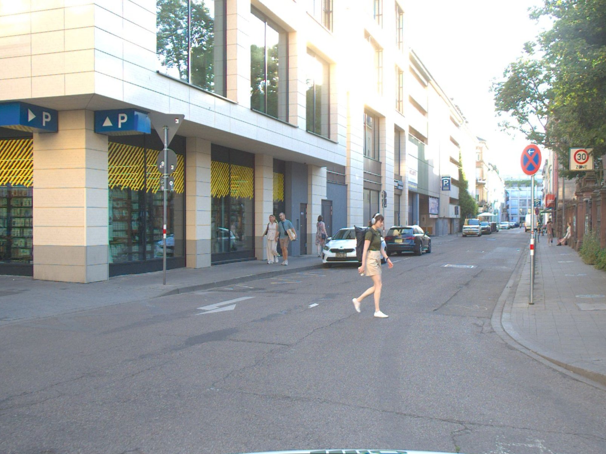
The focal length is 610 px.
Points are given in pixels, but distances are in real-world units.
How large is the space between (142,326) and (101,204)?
5601 millimetres

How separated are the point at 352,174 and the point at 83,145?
67.9ft

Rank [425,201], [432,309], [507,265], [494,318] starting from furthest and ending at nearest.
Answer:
1. [425,201]
2. [507,265]
3. [432,309]
4. [494,318]

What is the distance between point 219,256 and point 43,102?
10.7 metres

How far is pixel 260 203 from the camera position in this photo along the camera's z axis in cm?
2321

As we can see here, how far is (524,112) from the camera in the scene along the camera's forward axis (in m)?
44.1

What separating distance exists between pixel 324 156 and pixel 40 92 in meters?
13.9

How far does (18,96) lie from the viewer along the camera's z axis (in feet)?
42.7

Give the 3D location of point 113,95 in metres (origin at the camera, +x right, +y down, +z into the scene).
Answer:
(-3.91, -2.60, 12.75)

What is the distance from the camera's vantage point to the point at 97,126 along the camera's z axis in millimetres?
14297

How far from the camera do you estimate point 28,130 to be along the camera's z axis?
1328 centimetres

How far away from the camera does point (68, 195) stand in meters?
14.3

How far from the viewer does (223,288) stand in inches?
611

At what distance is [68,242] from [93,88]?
3761 mm

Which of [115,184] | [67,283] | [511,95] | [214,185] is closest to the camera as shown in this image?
[67,283]

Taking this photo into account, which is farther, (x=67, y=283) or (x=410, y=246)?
(x=410, y=246)

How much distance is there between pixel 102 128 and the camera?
1426cm

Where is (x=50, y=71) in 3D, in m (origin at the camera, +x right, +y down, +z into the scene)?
(-5.18, -3.04, 12.74)

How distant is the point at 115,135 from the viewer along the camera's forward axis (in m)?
14.1

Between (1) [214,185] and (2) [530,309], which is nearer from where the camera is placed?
(2) [530,309]

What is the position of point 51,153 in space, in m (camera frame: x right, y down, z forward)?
(-5.84, -1.64, 14.43)

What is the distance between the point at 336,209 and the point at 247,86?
13552mm

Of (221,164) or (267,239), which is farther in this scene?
(267,239)
